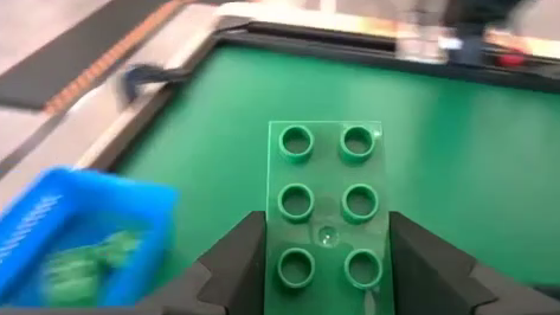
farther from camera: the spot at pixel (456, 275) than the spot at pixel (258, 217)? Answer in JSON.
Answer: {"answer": false}
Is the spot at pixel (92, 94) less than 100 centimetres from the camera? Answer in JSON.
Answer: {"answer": false}
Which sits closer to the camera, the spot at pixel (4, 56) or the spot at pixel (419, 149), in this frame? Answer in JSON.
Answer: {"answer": "spot at pixel (419, 149)"}
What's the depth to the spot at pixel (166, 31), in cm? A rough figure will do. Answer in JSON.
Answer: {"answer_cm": 242}
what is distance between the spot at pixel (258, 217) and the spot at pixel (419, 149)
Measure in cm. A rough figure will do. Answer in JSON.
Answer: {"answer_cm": 36}
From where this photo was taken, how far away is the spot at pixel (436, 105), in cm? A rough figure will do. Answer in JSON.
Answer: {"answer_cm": 48}
